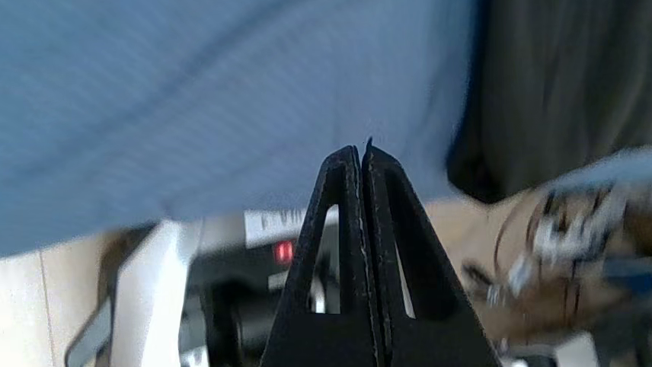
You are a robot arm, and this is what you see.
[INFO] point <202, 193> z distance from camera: 28.2 cm
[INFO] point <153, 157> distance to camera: 25.8 cm
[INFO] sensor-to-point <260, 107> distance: 27.7 cm
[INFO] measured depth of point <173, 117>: 25.4 cm
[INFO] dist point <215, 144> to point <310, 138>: 5.8 cm
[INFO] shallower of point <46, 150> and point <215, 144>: point <46, 150>
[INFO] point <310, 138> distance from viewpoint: 30.1 cm
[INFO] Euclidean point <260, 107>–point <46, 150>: 10.8 cm
